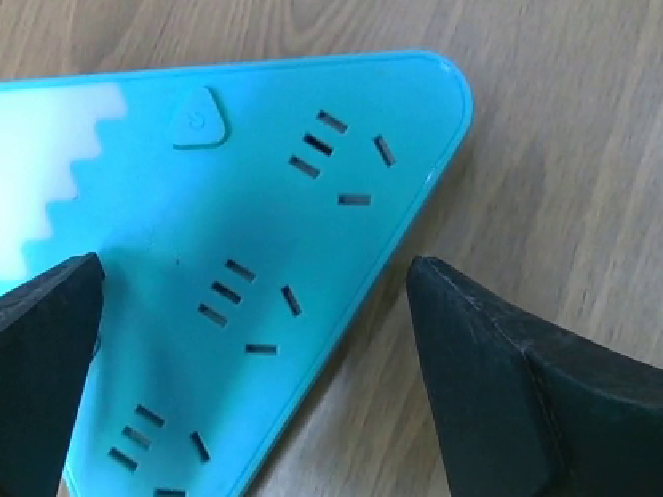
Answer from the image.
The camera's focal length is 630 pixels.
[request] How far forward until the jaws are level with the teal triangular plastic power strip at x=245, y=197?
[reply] It's 1.1 cm.
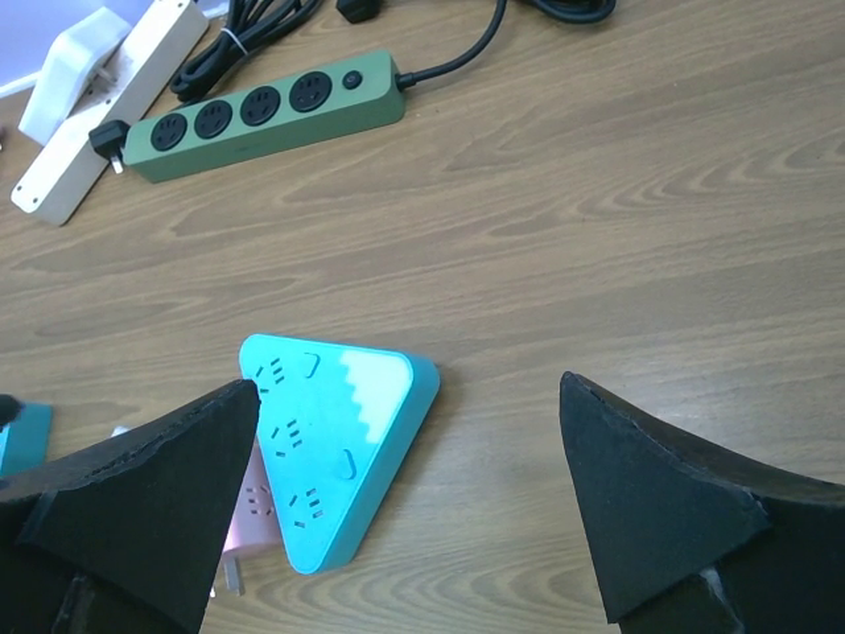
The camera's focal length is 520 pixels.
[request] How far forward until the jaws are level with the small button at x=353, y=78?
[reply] It's 30.4 cm.
